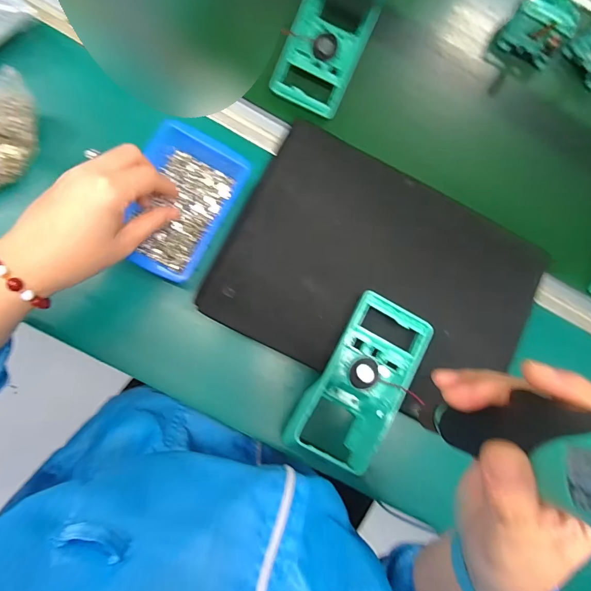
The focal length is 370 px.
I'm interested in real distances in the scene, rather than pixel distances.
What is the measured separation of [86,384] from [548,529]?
126.6cm

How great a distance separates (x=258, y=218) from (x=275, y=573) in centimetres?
31.1

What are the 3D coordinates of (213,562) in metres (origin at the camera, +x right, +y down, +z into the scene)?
(-0.054, 0.173, 0.234)

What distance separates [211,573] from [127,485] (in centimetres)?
8.7

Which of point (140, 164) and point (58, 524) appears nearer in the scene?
point (58, 524)

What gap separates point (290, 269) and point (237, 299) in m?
0.065

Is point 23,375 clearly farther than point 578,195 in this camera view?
Yes

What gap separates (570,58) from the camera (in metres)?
0.537

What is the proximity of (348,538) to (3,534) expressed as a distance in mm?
243

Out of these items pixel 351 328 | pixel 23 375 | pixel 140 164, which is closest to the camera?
pixel 140 164

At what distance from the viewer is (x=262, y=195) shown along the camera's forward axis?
0.406 meters

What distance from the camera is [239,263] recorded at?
0.384 metres

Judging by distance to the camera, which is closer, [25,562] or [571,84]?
[25,562]

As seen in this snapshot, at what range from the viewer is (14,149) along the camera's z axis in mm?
366

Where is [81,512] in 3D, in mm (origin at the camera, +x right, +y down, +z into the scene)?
(-138, 140, 228)

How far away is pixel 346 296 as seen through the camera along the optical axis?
408 millimetres

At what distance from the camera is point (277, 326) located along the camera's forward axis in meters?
0.393

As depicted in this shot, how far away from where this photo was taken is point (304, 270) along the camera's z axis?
15.45 inches

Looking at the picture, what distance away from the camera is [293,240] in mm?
389

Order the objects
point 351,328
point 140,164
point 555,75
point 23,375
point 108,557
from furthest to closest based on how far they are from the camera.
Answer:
point 23,375 → point 555,75 → point 351,328 → point 140,164 → point 108,557

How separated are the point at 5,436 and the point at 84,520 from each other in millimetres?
1019

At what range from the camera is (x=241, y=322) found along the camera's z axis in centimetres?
39.1

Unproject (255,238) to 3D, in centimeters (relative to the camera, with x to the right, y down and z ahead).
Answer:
(-4.3, -6.1, 38.7)
